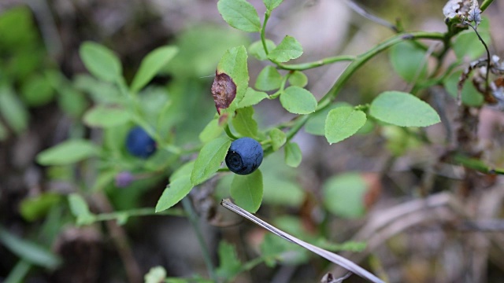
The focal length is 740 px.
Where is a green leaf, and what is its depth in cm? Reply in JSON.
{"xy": [402, 110], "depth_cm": 14.8}
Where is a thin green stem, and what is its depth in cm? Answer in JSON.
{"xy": [353, 71], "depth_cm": 16.3}
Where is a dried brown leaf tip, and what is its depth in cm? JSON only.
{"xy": [223, 91], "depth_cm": 13.6}
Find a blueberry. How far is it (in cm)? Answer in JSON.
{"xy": [244, 156], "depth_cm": 13.7}
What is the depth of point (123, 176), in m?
0.201
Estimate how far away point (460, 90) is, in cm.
16.5
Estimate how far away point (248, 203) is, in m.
0.146
